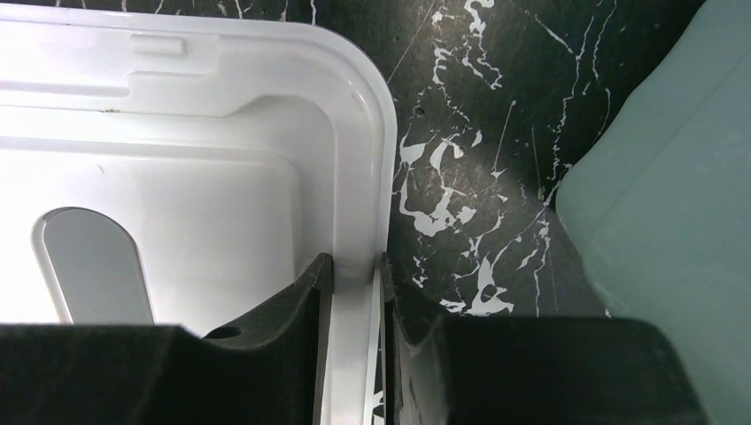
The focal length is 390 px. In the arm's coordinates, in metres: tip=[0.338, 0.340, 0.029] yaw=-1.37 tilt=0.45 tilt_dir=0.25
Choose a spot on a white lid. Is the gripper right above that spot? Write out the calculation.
White lid: at (202, 127)
Where the gripper would land: (356, 259)
Offset right in the picture ≈ -0.051 m
Offset up in the picture ≈ 0.052 m
Picture right, in the arm's axes = (cos(yaw), sin(yaw)) = (cos(-1.37), sin(-1.37)) = (0.199, -0.980)
Picture up, in the arm's axes = (-sin(yaw), cos(yaw)) = (0.980, 0.199)
Move = offset right × picture right + offset up × picture up = -0.051 × (0.199, -0.980) + 0.052 × (0.980, 0.199) = (0.041, 0.060) m
New position = tip + move = (0.338, 0.340) + (0.041, 0.060) = (0.379, 0.400) m
Length of the move = √(0.041² + 0.060²) = 0.073 m
Lined up (within 0.02 m)? 0.073 ≥ 0.02, so no
